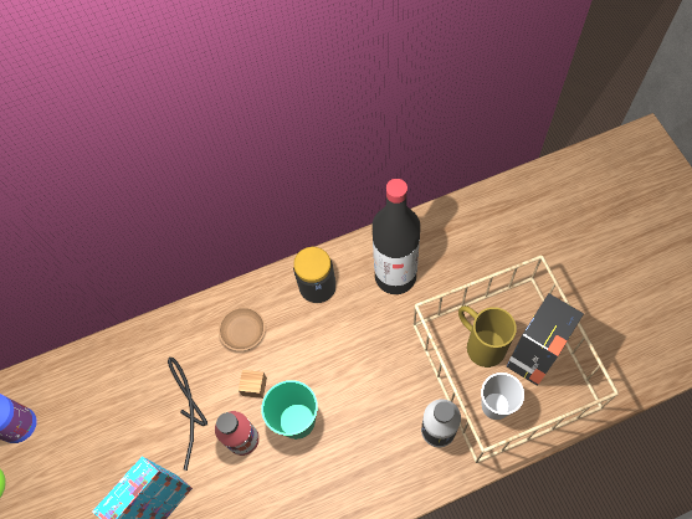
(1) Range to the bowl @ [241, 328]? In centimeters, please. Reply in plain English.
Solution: Roughly 125 centimetres.
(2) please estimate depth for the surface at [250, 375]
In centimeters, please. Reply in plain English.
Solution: That's 118 centimetres.
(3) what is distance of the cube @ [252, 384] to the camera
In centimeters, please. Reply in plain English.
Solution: It's about 117 centimetres away.
